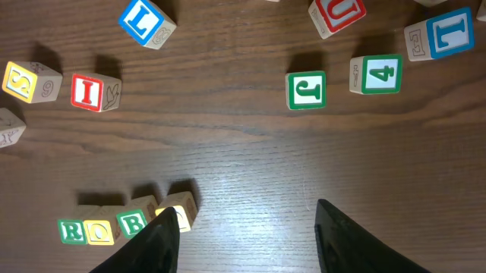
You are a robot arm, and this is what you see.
1. Suppose the wooden cube at (179, 200) is rotated so it points at the block at (33, 82). Does it then point right or left in the camera's view?
left
2. From the camera's view, does putting your hand on the left side of the block at (33, 82) and pushing move the block at (33, 82) toward the wooden cube at (179, 200)?
yes
